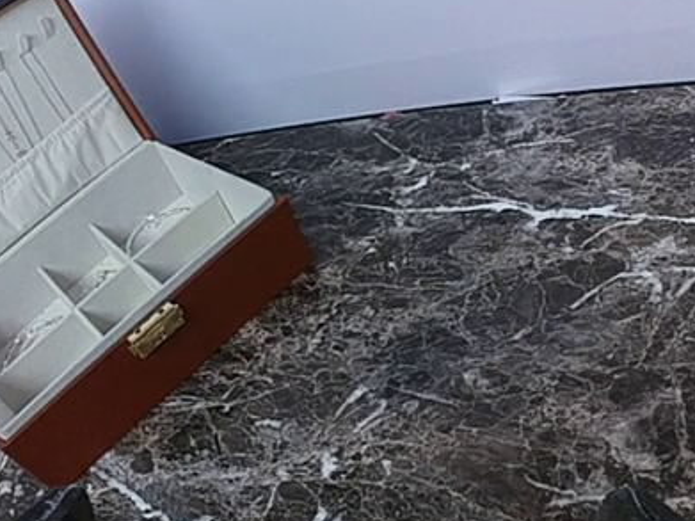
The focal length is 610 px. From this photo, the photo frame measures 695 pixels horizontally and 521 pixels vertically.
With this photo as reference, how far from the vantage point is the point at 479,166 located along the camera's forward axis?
44.0cm

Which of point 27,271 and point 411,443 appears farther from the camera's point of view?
point 27,271

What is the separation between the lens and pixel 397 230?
0.416m

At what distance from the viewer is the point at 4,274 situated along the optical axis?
424 millimetres

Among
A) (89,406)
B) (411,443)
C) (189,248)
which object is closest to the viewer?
(411,443)

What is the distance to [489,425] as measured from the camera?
0.967 feet

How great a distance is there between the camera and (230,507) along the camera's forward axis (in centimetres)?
30.0

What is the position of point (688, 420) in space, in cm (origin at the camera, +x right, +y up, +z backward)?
(16.6, -8.0, -26.0)

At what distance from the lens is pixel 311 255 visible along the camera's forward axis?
1.387 ft

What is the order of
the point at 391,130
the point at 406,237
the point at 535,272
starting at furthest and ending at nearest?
1. the point at 391,130
2. the point at 406,237
3. the point at 535,272

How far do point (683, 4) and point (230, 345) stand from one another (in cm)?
44.6

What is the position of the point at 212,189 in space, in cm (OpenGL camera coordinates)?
(-10.3, 5.3, -45.3)

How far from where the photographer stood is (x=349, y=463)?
0.303 metres

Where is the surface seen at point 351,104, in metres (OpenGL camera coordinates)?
(0.003, 0.147, -0.562)

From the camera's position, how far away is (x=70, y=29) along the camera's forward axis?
0.441 metres

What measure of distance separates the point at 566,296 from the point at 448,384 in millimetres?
87

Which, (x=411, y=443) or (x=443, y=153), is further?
(x=443, y=153)

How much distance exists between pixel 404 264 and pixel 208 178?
16.2cm

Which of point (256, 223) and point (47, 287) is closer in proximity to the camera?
point (256, 223)

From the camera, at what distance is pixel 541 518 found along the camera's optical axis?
0.253 meters

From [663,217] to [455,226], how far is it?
0.456 ft

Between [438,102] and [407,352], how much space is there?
28.8cm

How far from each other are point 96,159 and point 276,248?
198 millimetres
